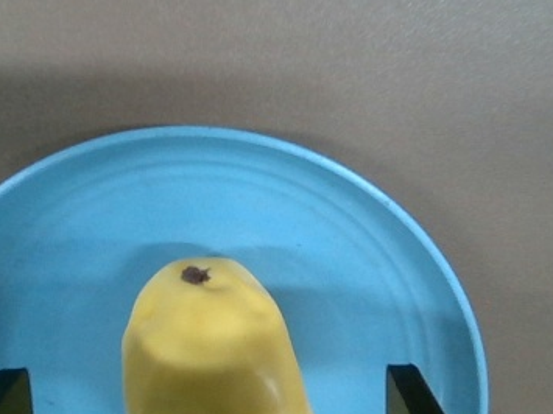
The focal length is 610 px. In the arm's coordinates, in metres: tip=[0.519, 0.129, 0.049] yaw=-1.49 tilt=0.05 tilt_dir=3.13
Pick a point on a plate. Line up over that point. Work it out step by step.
Plate: pixel (30, 273)
Where the gripper would land: (210, 383)
Error right in the picture ≈ -0.061 m
Error up in the picture ≈ 0.018 m
Picture right, in the arm's axes = (cos(yaw), sin(yaw)) = (cos(-1.49), sin(-1.49)) = (0.081, -0.997)
Picture up, in the arm's axes = (-sin(yaw), cos(yaw)) = (0.997, 0.081)
Move = error right * picture right + error up * picture up = -0.061 * (0.081, -0.997) + 0.018 * (0.997, 0.081) = (0.013, 0.062) m
New position = tip + move = (0.519, 0.129) + (0.013, 0.062) = (0.532, 0.191) m
Length of the move = sqrt(0.013^2 + 0.062^2) = 0.063 m
Lined up before the move (within 0.02 m)? 0.063 >= 0.02, so no
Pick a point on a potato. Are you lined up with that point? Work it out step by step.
Potato: pixel (217, 386)
Where the gripper would land: (210, 383)
Error right in the picture ≈ 0.003 m
Error up in the picture ≈ 0.006 m
Picture right, in the arm's axes = (cos(yaw), sin(yaw)) = (cos(-1.49), sin(-1.49)) = (0.081, -0.997)
Picture up, in the arm's axes = (-sin(yaw), cos(yaw)) = (0.997, 0.081)
Move = error right * picture right + error up * picture up = 0.003 * (0.081, -0.997) + 0.006 * (0.997, 0.081) = (0.006, -0.003) m
New position = tip + move = (0.519, 0.129) + (0.006, -0.003) = (0.525, 0.126) m
Length of the move = sqrt(0.006^2 + (-0.003)^2) = 0.007 m
Lined up (within 0.02 m)? 0.007 < 0.02, so yes
